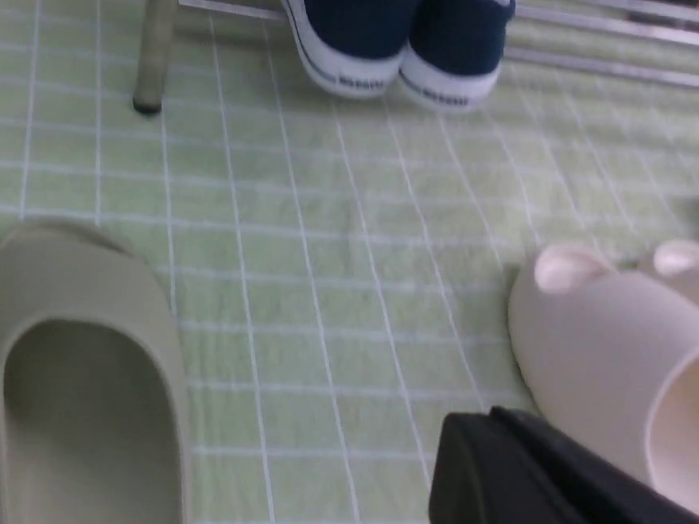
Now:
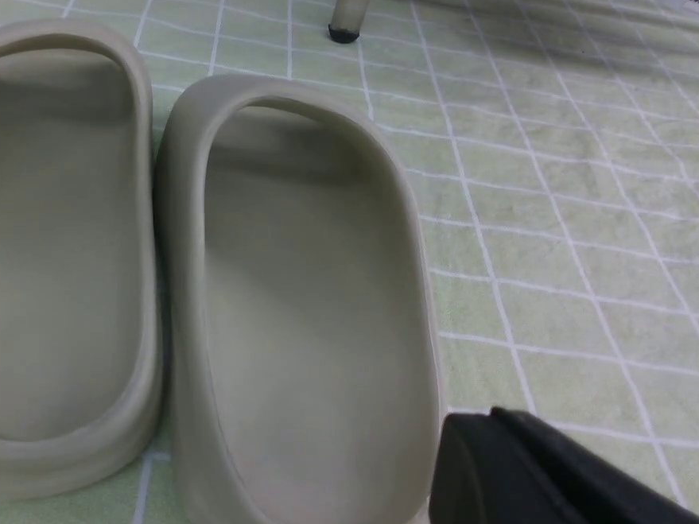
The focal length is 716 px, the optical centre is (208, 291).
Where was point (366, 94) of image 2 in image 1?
[167, 183]
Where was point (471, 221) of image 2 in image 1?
[246, 323]
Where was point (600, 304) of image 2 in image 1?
[335, 392]
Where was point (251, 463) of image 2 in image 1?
out of view
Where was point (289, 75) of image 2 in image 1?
[97, 168]
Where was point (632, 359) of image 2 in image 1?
[351, 442]
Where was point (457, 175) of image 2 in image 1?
[238, 271]
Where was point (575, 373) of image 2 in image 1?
[306, 465]
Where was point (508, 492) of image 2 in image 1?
on the gripper
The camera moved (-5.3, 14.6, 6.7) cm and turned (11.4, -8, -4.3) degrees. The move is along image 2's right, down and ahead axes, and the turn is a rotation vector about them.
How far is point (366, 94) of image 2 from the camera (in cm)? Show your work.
In image 1: (167, 183)
Lens distortion: small
Corrected for the turn = (167, 183) rotated by (-11.4, 8, 4.3) degrees = (270, 327)
Disparity in y = 327 - 94 = 233 px
Pixels from centre = 327 - 291 = 36 px
Depth = (focal length * move down - pixels from centre * move ahead) / disparity = (716 * 14.6 - 36 * 6.7) / 233 = (10453.6 - 241.2) / 233 = 10212.4 / 233 = 43.8 cm
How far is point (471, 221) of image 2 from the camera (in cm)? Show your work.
In image 1: (246, 323)
Lens distortion: small
Corrected for the turn = (246, 323) rotated by (-11.4, 8, 4.3) degrees = (342, 478)
Disparity in y = 478 - 221 = 257 px
Pixels from centre = 478 - 291 = 187 px
Depth = (focal length * move down - pixels from centre * move ahead) / disparity = (716 * 14.6 - 187 * 6.7) / 257 = (10453.6 - 1252.9) / 257 = 9200.7 / 257 = 35.8 cm
